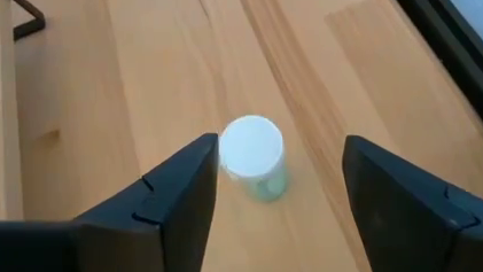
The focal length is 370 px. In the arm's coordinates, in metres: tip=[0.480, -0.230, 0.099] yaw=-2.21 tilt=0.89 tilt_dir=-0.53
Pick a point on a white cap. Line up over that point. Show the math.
White cap: at (251, 139)
Going straight down, the gripper lands at: (296, 221)
Gap right in the picture ≈ -0.014 m
Gap up in the picture ≈ 0.021 m
Picture right, in the arm's axes = (cos(yaw), sin(yaw)) = (cos(-2.21), sin(-2.21)) = (-0.597, -0.803)
Picture up, in the arm's axes = (-sin(yaw), cos(yaw)) = (0.803, -0.597)
Move = gap right × picture right + gap up × picture up = -0.014 × (-0.597, -0.803) + 0.021 × (0.803, -0.597) = (0.025, -0.001) m
Goal = tip + move = (0.480, -0.230) + (0.025, -0.001) = (0.505, -0.231) m
Length of the move = √(0.025² + (-0.001)²) = 0.025 m
Lined up to begin with (within 0.02 m)? 0.025 ≥ 0.02, so no
